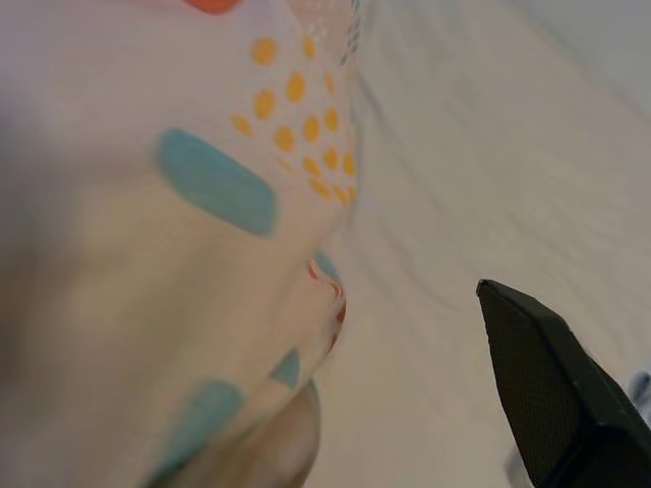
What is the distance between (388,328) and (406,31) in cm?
38.2

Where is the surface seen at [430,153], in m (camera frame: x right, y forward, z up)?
(0.110, 0.430, 0.087)

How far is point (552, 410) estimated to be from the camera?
75 millimetres

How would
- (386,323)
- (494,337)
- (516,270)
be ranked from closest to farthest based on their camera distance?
(494,337) → (386,323) → (516,270)

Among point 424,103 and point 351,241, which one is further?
point 424,103

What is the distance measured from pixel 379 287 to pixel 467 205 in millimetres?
166

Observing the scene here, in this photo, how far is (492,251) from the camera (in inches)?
16.49

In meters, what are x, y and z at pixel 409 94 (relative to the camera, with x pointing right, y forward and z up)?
(0.092, 0.452, 0.157)

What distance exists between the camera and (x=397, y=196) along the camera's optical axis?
1.226 feet

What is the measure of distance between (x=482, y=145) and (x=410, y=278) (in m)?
0.24

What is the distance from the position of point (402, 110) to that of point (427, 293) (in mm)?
201

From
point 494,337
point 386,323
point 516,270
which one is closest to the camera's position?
point 494,337

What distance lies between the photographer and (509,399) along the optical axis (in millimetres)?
89

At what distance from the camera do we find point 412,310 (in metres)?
0.33

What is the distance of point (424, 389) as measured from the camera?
0.31 meters

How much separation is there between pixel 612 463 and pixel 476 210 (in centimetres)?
38.8

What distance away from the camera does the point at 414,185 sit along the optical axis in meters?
0.39

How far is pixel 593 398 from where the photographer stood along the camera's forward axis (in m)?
0.07

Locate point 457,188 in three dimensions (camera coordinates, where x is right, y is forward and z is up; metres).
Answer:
(0.138, 0.430, 0.050)

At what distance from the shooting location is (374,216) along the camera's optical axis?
1.138 feet

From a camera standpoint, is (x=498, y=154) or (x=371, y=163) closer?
(x=371, y=163)

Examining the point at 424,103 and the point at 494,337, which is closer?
the point at 494,337

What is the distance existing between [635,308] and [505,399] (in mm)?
566
